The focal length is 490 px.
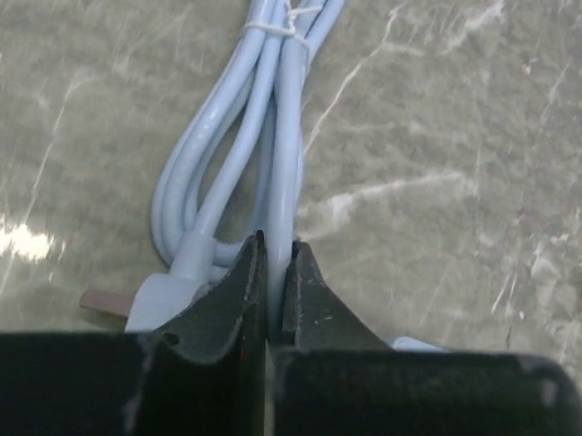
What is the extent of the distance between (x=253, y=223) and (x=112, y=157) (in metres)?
0.053

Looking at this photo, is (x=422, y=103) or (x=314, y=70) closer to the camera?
(x=314, y=70)

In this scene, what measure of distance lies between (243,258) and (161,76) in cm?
9.2

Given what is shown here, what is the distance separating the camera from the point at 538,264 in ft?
0.878

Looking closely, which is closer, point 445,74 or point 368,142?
point 368,142

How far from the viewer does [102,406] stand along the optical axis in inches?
1.25

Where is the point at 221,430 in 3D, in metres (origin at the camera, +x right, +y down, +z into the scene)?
(-0.008, 0.024, 0.058)

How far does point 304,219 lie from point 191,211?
51 millimetres

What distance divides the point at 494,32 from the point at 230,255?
234 millimetres

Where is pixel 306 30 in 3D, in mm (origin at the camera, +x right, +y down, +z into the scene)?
(6, -78, 201)

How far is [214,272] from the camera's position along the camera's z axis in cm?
15.2

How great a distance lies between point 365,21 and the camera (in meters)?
0.241

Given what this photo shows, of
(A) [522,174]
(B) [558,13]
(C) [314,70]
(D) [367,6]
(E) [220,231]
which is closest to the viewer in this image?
(E) [220,231]

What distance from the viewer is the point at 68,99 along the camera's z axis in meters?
0.164

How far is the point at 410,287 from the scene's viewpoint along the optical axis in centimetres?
22.0

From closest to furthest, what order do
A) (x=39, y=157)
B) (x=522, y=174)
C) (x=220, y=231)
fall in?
(x=39, y=157) < (x=220, y=231) < (x=522, y=174)

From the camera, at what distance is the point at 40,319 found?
14.8cm

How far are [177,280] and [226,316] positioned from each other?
51 mm

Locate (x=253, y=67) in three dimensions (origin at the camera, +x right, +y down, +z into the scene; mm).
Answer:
(-14, -54, 175)

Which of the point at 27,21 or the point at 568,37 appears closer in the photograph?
the point at 27,21

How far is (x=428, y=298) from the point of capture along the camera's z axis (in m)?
0.224

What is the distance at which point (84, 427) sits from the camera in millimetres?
31

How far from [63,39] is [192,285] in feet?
0.328
